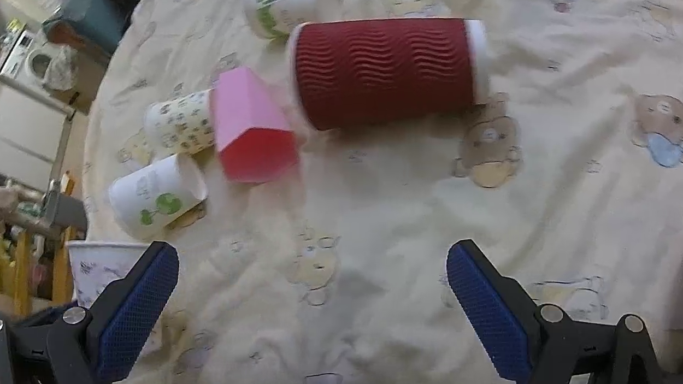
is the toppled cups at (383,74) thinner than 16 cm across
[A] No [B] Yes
B

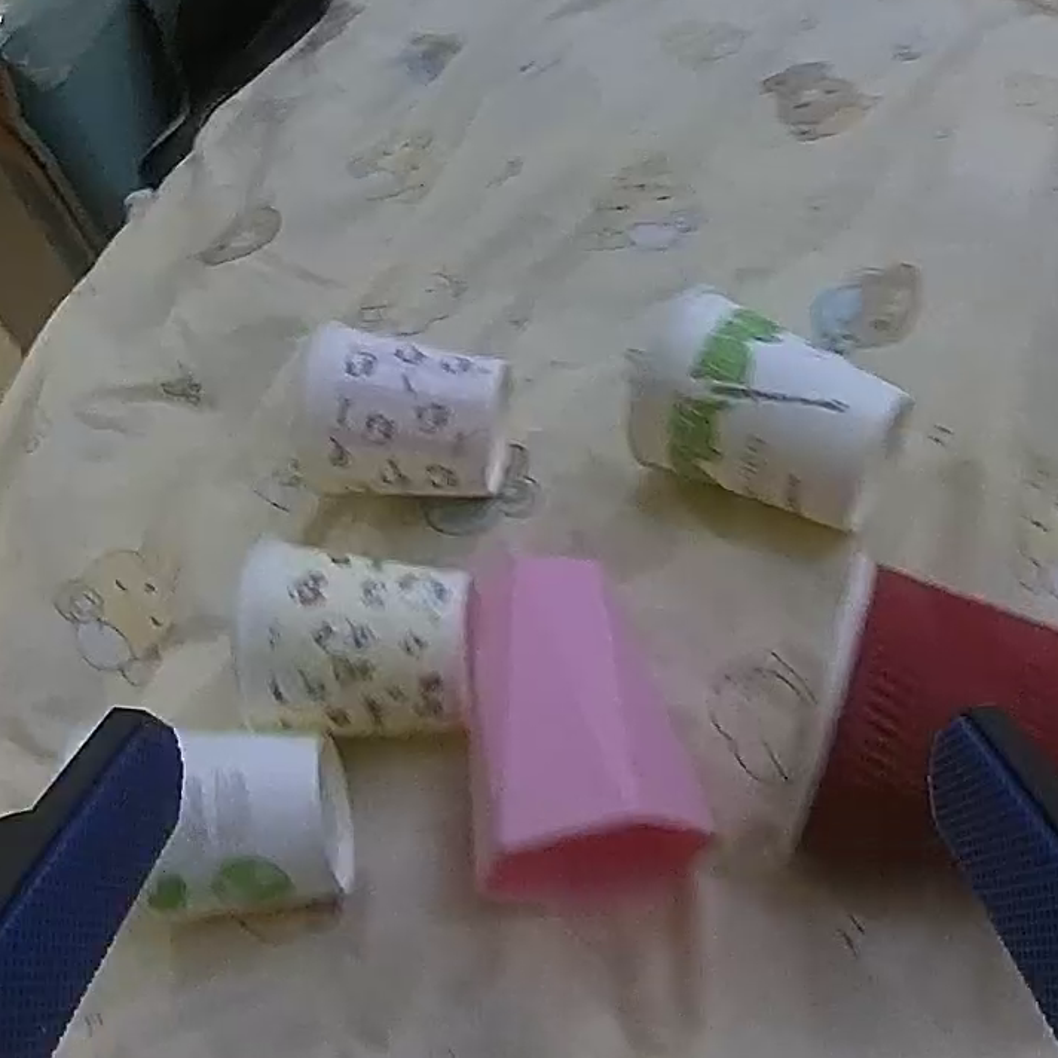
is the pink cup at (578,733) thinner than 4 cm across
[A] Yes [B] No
B

